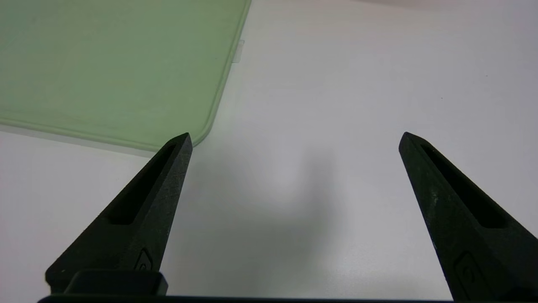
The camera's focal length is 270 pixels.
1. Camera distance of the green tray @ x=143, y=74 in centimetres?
25.7 centimeters.
